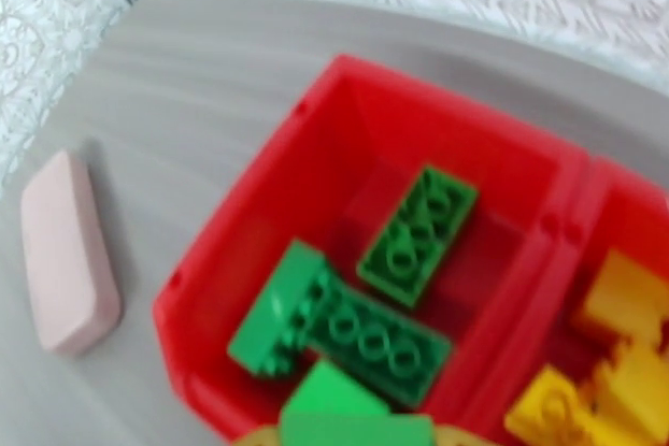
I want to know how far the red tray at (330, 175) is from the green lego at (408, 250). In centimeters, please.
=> around 5.3 cm
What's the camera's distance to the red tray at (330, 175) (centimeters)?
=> around 22.2 cm
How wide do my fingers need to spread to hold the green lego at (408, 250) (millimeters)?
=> around 31 mm
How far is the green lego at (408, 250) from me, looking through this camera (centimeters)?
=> around 20.9 cm
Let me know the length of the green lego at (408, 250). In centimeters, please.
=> around 6.5 cm
